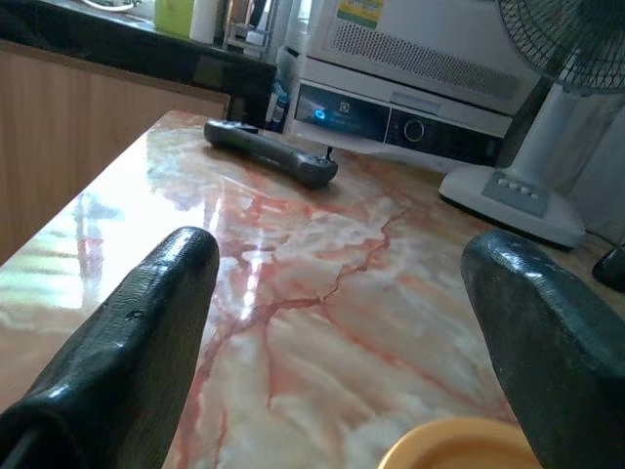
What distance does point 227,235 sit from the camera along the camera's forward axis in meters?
0.371

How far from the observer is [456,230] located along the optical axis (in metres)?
0.563

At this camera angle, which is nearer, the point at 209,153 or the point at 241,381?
the point at 241,381

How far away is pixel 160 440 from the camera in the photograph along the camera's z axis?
0.227ft

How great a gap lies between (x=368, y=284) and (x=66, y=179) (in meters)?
0.886

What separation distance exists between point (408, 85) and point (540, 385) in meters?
0.912

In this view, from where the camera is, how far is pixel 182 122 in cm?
66.5

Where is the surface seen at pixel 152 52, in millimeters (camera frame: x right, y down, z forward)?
(-361, -405, 866)

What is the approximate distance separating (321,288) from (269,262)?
0.053 metres

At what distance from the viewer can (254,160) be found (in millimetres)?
583

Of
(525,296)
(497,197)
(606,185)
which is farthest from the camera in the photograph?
(606,185)

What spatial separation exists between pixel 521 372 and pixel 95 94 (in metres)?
1.015

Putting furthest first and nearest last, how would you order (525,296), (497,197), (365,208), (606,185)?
(606,185) > (497,197) > (365,208) > (525,296)

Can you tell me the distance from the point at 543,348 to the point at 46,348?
236 mm

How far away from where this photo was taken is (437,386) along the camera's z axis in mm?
270

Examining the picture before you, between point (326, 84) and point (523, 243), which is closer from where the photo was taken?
point (523, 243)

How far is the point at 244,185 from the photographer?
0.492 meters

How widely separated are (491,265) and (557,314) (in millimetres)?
22

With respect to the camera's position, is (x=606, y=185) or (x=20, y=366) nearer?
(x=20, y=366)

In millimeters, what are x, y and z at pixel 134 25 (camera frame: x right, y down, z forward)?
(-396, -456, 852)

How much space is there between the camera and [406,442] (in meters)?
0.155

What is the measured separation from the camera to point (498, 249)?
0.089 metres

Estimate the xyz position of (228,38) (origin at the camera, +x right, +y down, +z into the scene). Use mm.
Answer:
(-213, -476, 949)
